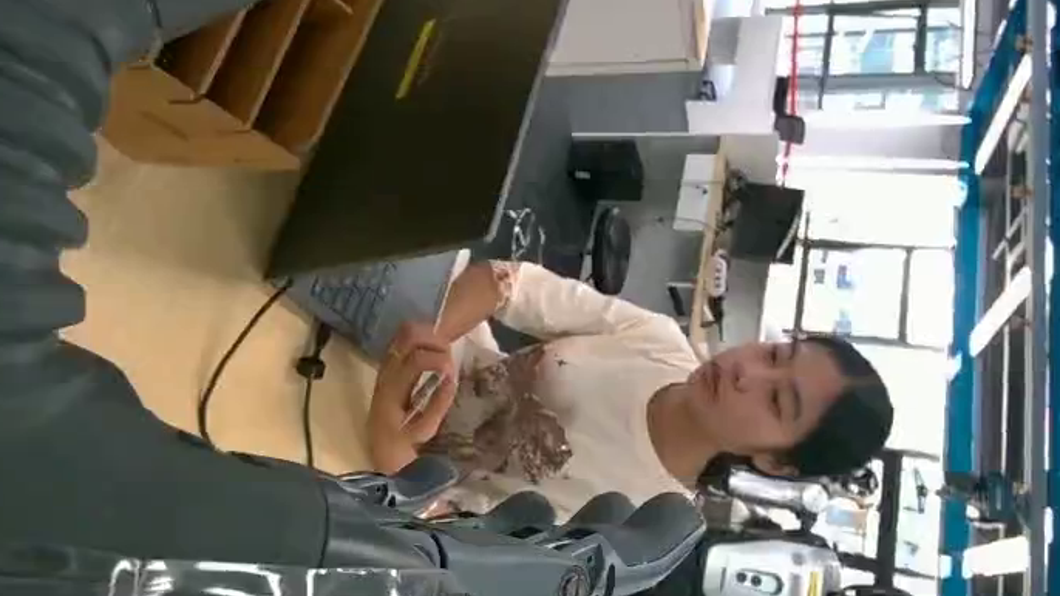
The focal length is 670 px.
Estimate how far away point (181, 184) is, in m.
0.447
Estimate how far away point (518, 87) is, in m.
0.397
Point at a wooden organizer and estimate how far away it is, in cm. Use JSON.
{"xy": [223, 102], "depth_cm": 35.6}
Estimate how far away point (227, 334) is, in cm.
50.1
